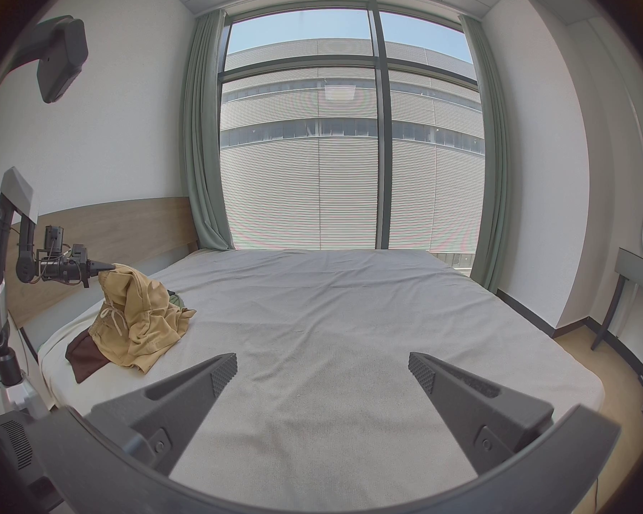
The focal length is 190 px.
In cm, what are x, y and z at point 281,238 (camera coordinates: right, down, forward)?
(-33.5, -15.9, 154.5)

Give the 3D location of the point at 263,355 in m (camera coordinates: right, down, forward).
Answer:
(-0.150, 0.250, 0.428)

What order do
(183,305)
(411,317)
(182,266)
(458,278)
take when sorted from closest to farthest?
(411,317), (183,305), (458,278), (182,266)

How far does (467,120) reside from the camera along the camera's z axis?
43.94 inches

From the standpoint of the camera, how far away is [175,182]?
125.3cm

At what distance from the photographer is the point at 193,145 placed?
1.171 metres

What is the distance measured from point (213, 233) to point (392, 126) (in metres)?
1.662

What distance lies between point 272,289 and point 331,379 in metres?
0.514

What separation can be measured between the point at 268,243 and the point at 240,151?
822 millimetres

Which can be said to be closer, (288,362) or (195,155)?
(288,362)

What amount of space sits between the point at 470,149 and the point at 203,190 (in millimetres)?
2254

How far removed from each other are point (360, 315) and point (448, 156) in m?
1.502

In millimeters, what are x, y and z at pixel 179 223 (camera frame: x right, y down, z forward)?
(-1133, -269, 1250)

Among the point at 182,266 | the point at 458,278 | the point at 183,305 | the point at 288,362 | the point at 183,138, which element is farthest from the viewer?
the point at 183,138

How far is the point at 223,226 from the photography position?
1.437m

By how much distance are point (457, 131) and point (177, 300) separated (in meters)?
2.180

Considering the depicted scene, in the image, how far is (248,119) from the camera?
1286 mm

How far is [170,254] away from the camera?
46.17 inches

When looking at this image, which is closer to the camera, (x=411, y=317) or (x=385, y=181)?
(x=411, y=317)

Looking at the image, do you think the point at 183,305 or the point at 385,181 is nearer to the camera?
the point at 183,305

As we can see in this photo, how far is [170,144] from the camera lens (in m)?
1.122

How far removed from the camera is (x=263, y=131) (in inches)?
51.93

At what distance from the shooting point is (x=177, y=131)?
1159 mm
